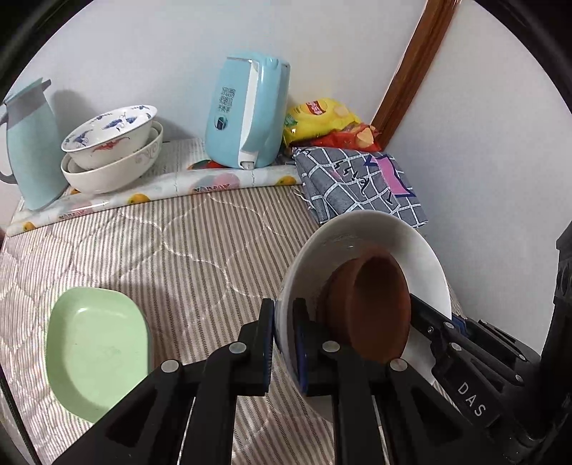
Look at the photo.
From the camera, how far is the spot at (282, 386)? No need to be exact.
Estimated at 21 centimetres.
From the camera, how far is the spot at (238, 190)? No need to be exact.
Estimated at 35 centimetres.
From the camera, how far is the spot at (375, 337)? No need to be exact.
Estimated at 11 centimetres.
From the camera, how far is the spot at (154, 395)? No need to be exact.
Estimated at 5 centimetres.
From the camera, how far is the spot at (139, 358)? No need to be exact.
Estimated at 15 centimetres.
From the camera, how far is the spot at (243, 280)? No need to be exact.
Estimated at 27 centimetres.
